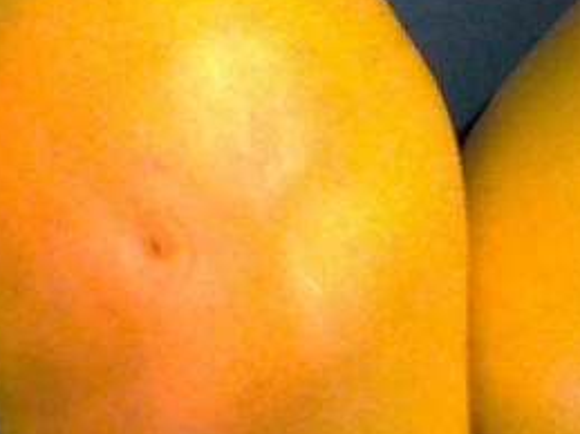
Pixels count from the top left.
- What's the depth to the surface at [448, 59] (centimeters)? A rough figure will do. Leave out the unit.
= 14
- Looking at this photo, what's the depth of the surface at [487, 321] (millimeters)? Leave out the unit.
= 113
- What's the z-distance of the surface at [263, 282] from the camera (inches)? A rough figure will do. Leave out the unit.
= 3
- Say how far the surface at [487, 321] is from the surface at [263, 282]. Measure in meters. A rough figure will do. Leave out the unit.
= 0.04
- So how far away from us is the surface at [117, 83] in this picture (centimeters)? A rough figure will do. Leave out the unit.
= 8
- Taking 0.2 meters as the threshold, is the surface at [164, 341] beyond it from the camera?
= no
